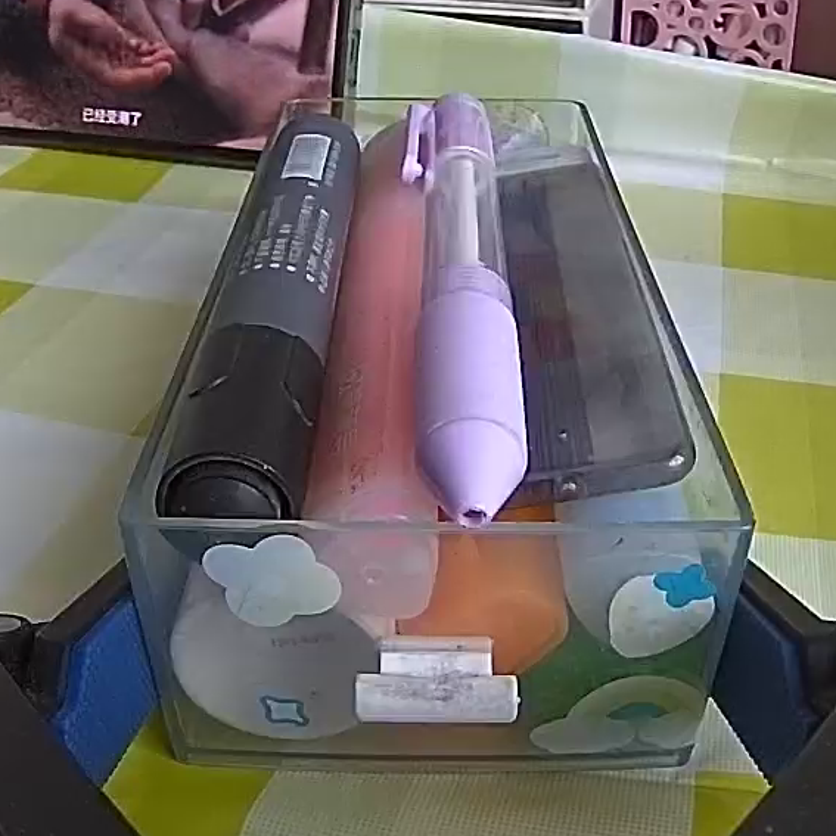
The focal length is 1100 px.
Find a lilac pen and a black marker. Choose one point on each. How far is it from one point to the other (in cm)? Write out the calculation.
Lilac pen: pixel (468, 322), depth ≈ 13.9 cm
Black marker: pixel (267, 314), depth ≈ 14.3 cm
Gap in the image plane ≈ 2.6 cm
Depth gap = 14.3 − 13.9 = 0.4 cm
Straight-line distance = √(gap in the image plane² + depth gap²) = √(2.6² + 0.4²) = 2.6 cm
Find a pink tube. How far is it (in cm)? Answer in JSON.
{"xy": [373, 353], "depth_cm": 14.4}
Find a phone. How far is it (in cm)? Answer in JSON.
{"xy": [149, 49], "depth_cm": 33.1}
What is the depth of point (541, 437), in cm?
12.9
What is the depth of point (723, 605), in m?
0.118
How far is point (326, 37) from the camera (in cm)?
31.5
